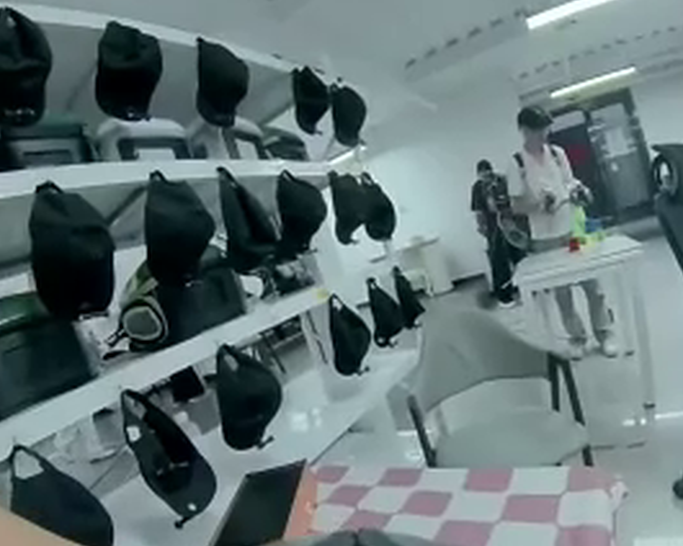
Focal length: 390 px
**Question:** Quick one: depth of the spot at pixel (369, 374), in cm?
**Answer:** Maybe 149.6 cm.

**Question:** depth from camera for the spot at pixel (88, 73)
Measure in cm.
**Answer:** I'd say 97.8 cm.

**Question:** Guess how far the spot at pixel (465, 508) is from the lens. Measure in cm.
**Answer:** 52.4 cm.

**Question:** Depth-wise, the spot at pixel (588, 348) or the spot at pixel (14, 408): which comes first?
**Answer:** The spot at pixel (14, 408) is the nearer one.

**Question:** So how far away from us is the spot at pixel (235, 276) in this picture, in cm?
**Answer:** Around 116.3 cm.

**Question:** distance the spot at pixel (282, 305) and the spot at pixel (235, 276)
Measure in cm.
**Answer:** Roughly 19.0 cm in a straight line.

**Question:** Please tell me the depth of the spot at pixel (282, 305) as seen from the camera. Measure in cm.
**Answer:** Estimated at 108.4 cm.

